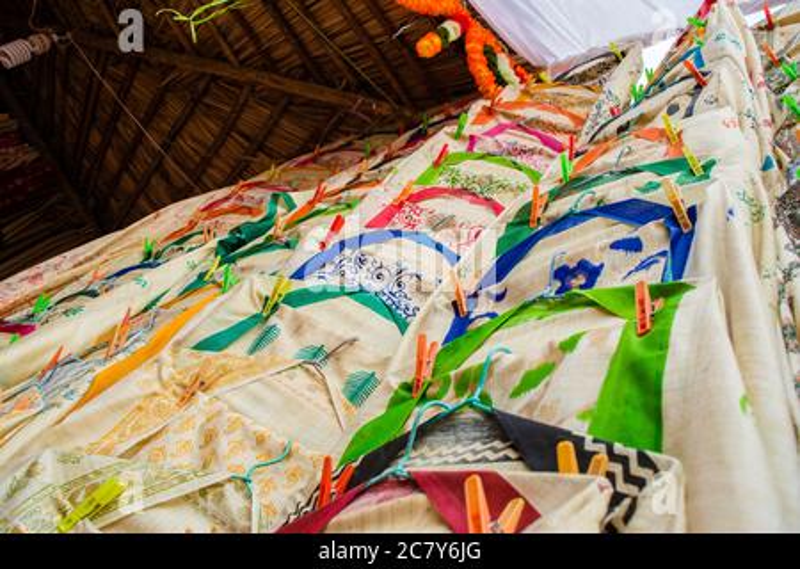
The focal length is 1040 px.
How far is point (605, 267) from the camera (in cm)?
139.7
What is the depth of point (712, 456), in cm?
93.9
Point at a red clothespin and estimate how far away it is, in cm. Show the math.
Position in the image: (477, 505)
Edges: (472, 475), (480, 532)
Apparent size = √((480 - 472)² + (532 - 475)²) = 58 px
True size ≈ 5.2 cm
Distance = focal length × true size / apparent size = 1040 × 5.2 / 58 = 93.2 cm
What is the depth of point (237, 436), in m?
1.345
